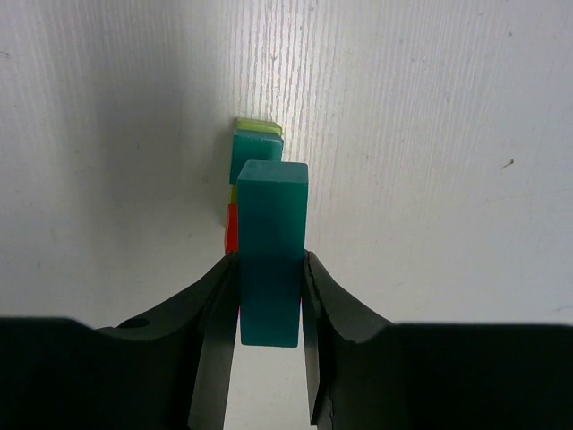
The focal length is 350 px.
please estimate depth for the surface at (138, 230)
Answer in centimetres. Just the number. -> 23.0
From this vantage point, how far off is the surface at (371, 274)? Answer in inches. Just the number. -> 10.9
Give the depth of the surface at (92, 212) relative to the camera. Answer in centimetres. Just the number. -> 22.0
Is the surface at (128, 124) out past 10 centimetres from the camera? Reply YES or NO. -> YES.
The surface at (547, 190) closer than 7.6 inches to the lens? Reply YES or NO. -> NO.
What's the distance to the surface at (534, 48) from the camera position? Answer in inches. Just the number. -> 9.1
